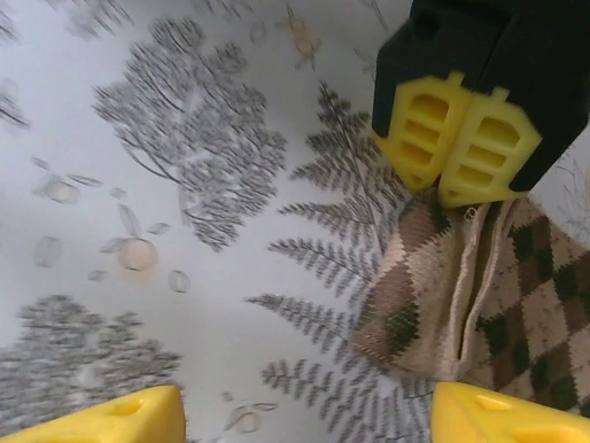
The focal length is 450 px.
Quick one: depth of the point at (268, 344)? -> 0.14 m
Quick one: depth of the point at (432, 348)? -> 0.14 m
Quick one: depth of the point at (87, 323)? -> 0.12 m
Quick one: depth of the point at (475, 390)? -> 0.08 m
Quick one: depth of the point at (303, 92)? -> 0.16 m
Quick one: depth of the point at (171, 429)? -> 0.08 m
